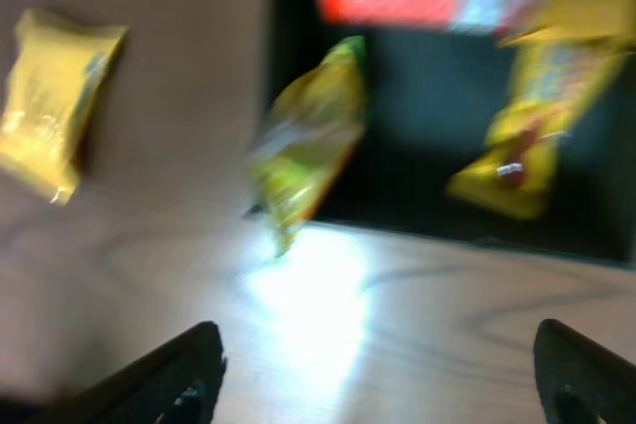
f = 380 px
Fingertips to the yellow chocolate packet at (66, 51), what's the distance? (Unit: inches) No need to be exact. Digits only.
11

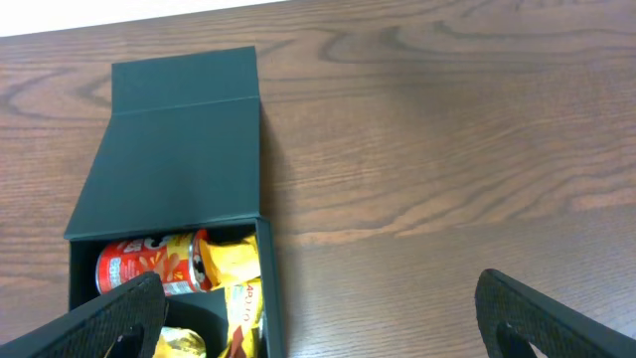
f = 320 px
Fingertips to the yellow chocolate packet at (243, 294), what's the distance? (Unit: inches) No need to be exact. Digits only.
12

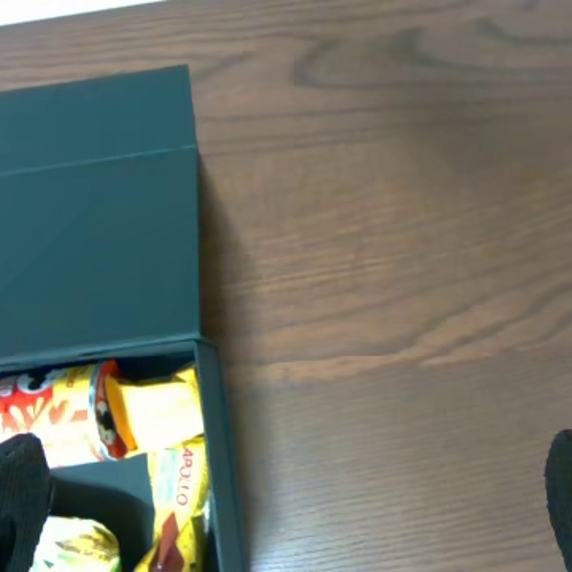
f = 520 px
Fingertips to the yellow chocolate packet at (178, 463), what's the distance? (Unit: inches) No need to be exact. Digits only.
12

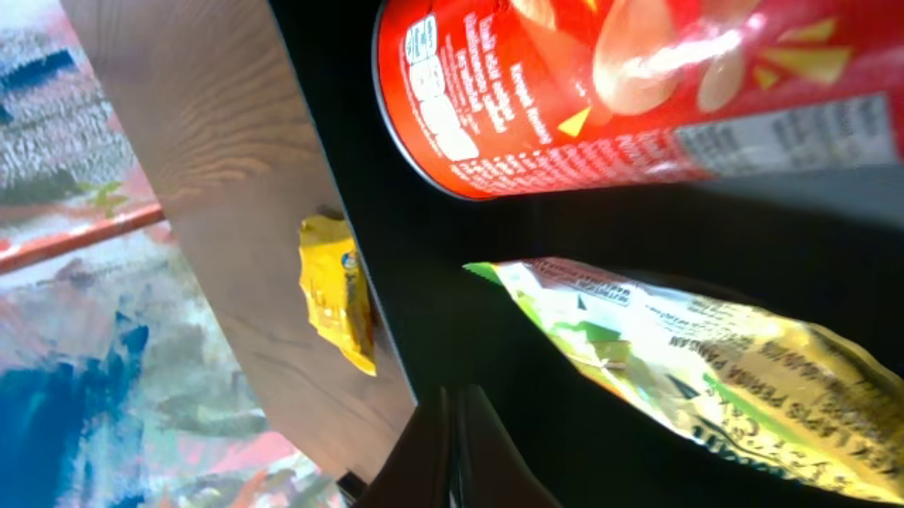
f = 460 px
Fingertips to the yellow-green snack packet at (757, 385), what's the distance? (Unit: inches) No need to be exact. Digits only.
3

